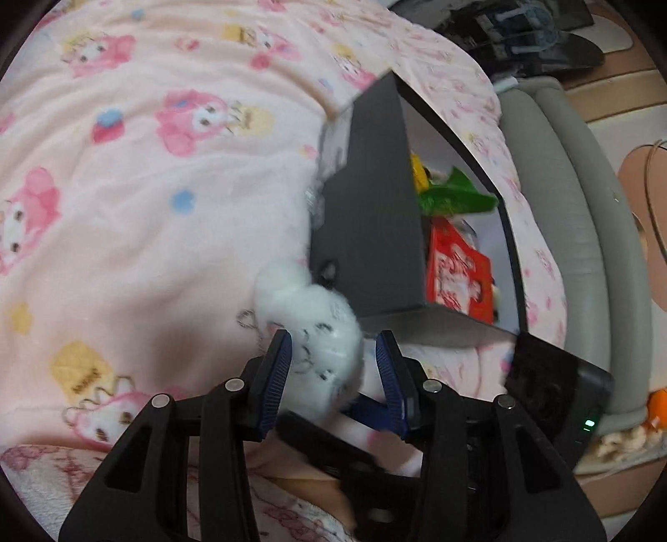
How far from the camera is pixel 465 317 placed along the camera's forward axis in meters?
0.14

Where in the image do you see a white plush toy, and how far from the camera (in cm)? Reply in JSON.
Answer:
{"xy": [321, 338], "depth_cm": 12.3}

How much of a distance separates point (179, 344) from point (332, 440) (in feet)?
0.31

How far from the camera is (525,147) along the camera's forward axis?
28.38 inches

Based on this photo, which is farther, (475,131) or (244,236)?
(475,131)

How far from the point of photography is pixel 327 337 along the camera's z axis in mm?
123

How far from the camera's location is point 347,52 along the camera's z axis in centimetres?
31.6

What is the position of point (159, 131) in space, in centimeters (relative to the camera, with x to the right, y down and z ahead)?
(-12.9, -10.6, 13.9)

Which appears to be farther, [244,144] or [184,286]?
[244,144]

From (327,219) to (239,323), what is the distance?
3.99 inches

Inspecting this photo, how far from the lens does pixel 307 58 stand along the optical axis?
254mm

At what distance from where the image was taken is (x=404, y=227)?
5.36 inches

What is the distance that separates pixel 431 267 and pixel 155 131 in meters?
0.25

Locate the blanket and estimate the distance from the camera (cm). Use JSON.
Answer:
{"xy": [146, 200], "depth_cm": 12.6}

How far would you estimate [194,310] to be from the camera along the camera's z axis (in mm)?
131

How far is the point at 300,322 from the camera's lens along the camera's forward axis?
12.9 centimetres

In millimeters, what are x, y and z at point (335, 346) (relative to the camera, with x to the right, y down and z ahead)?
(2, 36, 121)

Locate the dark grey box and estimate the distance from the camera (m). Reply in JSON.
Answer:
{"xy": [371, 234], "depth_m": 0.154}

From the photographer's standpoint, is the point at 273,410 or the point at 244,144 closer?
the point at 273,410

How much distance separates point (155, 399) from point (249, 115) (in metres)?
0.22
